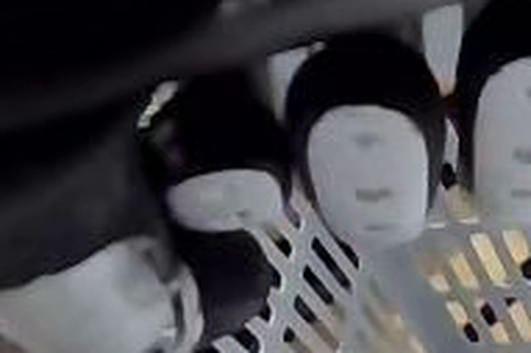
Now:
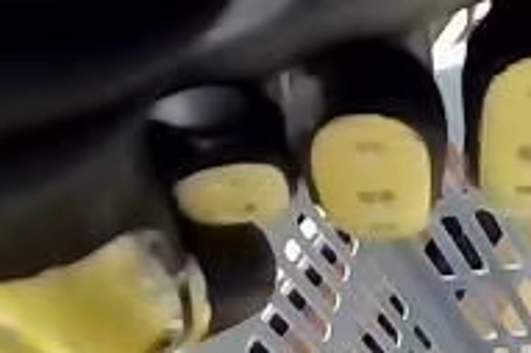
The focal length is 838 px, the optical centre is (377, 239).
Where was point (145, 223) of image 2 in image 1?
on the gripper
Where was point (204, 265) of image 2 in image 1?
on the gripper
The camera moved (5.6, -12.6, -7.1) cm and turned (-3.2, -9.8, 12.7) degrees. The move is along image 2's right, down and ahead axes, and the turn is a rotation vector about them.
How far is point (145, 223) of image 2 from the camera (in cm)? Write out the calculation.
Match in image 1: it moves with the camera, so can't triangulate
Depth by eye ≈ 9.1 cm
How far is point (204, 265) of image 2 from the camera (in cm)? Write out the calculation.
Match in image 1: it moves with the camera, so can't triangulate
Depth by eye ≈ 10.4 cm
